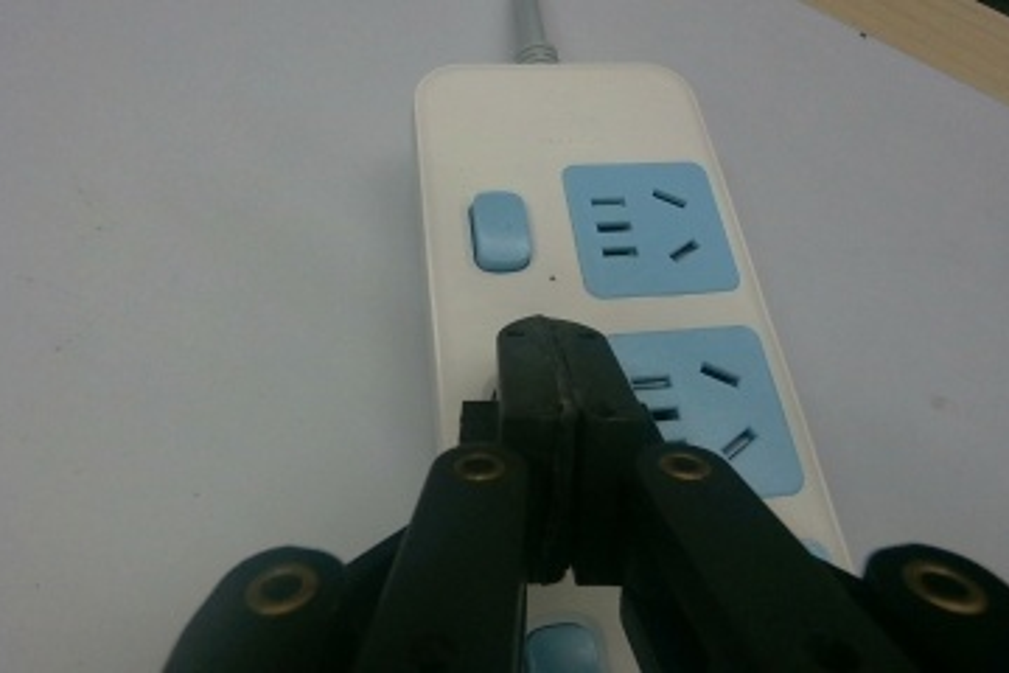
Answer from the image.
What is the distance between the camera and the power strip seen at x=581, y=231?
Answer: 5.1in.
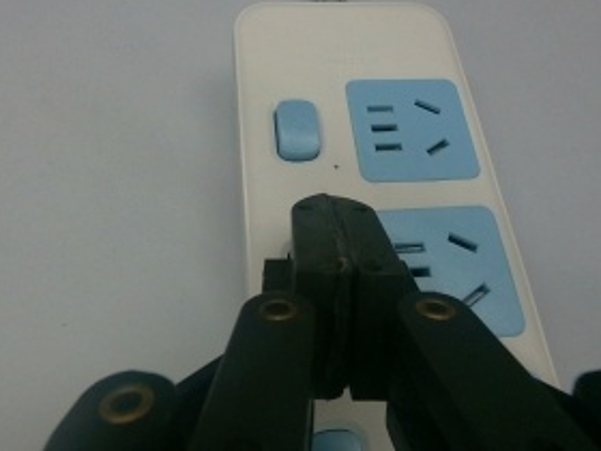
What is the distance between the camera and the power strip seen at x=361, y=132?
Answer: 5.1in.
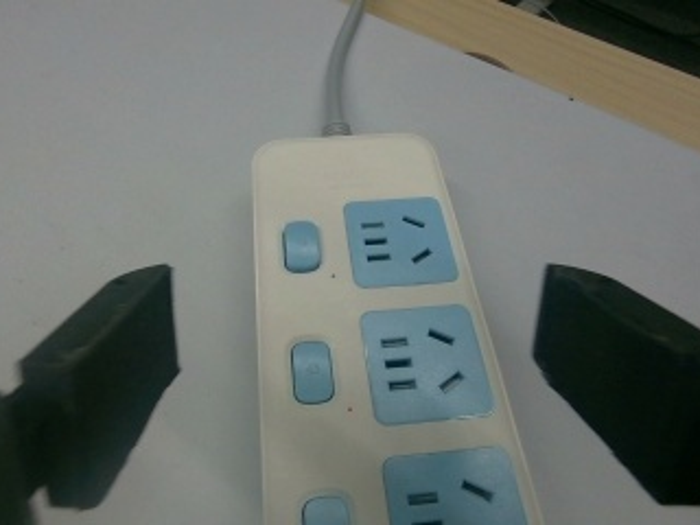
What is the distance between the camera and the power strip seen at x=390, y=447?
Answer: 4.9in.
